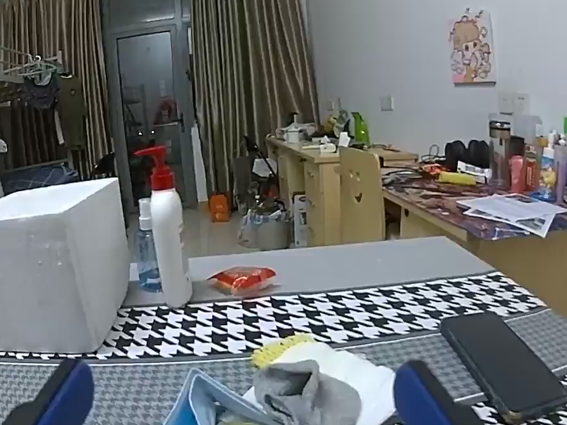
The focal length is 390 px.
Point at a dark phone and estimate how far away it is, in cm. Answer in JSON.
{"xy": [500, 367], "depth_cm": 28.9}
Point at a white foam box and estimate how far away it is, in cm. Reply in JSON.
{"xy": [38, 262], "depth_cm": 35.5}
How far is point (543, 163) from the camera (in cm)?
89.4
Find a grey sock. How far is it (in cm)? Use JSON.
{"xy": [309, 402], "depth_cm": 23.1}
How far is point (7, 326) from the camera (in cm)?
38.4
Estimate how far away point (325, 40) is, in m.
3.095
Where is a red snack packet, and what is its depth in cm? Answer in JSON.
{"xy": [242, 278], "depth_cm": 50.4}
